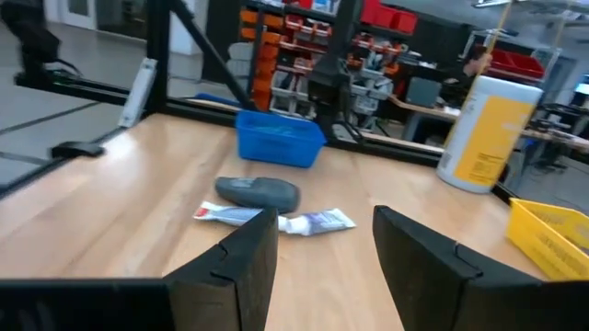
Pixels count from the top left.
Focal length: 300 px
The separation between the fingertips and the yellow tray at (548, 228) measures 16.6 in.
